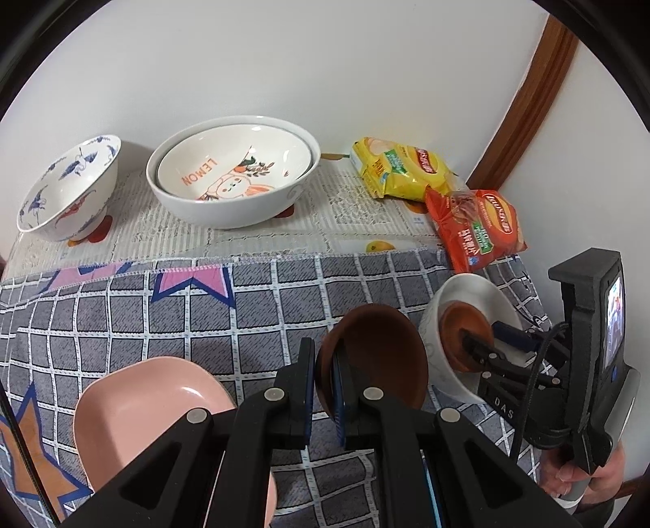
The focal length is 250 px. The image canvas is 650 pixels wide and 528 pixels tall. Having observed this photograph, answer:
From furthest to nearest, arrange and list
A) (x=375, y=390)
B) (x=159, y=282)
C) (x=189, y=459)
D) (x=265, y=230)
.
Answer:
(x=265, y=230) → (x=159, y=282) → (x=375, y=390) → (x=189, y=459)

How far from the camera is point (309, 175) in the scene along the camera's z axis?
226 millimetres

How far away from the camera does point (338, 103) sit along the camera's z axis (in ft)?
1.010

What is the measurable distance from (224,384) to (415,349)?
144mm

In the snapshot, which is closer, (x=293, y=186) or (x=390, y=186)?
(x=293, y=186)

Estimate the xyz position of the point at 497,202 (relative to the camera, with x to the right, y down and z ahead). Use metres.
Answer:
(0.261, -0.119, 0.288)

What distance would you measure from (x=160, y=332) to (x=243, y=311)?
81 millimetres

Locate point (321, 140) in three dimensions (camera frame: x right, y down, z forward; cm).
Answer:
(0.2, -23.0, 35.9)

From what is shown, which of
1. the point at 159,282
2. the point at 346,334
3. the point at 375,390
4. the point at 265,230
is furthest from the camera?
the point at 265,230

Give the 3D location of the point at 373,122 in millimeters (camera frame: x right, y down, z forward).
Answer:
(89, -266, 346)

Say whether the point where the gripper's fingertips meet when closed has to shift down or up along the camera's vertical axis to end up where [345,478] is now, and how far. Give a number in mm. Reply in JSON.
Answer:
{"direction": "down", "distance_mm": 110}

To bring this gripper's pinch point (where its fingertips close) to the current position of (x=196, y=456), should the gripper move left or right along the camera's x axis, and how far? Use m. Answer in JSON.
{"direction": "left", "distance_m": 0.033}

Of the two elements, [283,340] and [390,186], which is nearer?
[283,340]

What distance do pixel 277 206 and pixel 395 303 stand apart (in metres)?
0.150

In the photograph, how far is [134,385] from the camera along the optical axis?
0.136 m

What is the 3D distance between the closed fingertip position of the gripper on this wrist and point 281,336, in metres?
0.084

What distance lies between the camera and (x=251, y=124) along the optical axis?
0.285 meters

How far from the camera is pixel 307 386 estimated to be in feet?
0.277

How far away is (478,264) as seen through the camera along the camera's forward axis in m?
0.258

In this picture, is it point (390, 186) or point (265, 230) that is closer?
point (265, 230)

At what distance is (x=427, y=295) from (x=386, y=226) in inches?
4.12

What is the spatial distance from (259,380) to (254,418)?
0.130m

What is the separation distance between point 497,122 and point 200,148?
579 millimetres

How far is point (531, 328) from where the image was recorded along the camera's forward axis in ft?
0.829

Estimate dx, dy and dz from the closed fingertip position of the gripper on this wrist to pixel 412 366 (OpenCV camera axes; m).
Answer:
(0.053, 0.014, 0.001)

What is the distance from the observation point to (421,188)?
311mm

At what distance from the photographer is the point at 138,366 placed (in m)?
0.135
